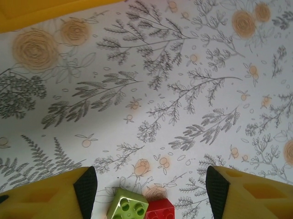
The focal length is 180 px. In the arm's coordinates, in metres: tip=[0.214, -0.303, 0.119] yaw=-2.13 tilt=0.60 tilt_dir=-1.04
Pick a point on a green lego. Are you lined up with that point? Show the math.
Green lego: at (128, 206)
Spot straight below the gripper: (121, 148)
Gap right in the image ≈ 0.004 m
Gap up in the image ≈ -0.053 m
Image right, in the arm's axes = (cos(yaw), sin(yaw)) = (cos(-2.13), sin(-2.13)) = (-0.531, -0.848)
Image up, in the arm's axes = (-sin(yaw), cos(yaw)) = (0.848, -0.531)
Move = gap right × image right + gap up × image up = 0.004 × (-0.531, -0.848) + (-0.053) × (0.848, -0.531) = (-0.047, 0.025) m
Goal = tip + move = (0.214, -0.303) + (-0.047, 0.025) = (0.167, -0.278) m
Distance to move = √((-0.047)² + 0.025²) = 0.053 m
Lined up (within 0.02 m)? 0.053 ≥ 0.02, so no
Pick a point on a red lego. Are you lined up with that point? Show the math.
Red lego: at (161, 211)
Spot straight below the gripper: (121, 148)
Gap right in the image ≈ 0.039 m
Gap up in the image ≈ -0.065 m
Image right, in the arm's axes = (cos(yaw), sin(yaw)) = (cos(-2.13), sin(-2.13)) = (-0.531, -0.848)
Image up, in the arm's axes = (-sin(yaw), cos(yaw)) = (0.848, -0.531)
Move = gap right × image right + gap up × image up = 0.039 × (-0.531, -0.848) + (-0.065) × (0.848, -0.531) = (-0.076, 0.001) m
Goal = tip + move = (0.214, -0.303) + (-0.076, 0.001) = (0.138, -0.302) m
Distance to move = √((-0.076)² + 0.001²) = 0.076 m
Lined up (within 0.02 m)? 0.076 ≥ 0.02, so no
